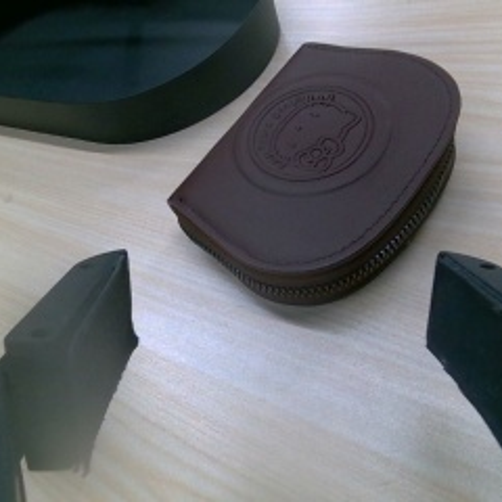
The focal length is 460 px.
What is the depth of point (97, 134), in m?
0.257
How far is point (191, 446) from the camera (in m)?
0.150
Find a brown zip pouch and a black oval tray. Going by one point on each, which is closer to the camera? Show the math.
Brown zip pouch: at (304, 201), depth ≈ 15.8 cm
Black oval tray: at (105, 70), depth ≈ 30.8 cm
Depths: 15.8 < 30.8
Closer: brown zip pouch
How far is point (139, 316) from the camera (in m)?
0.186
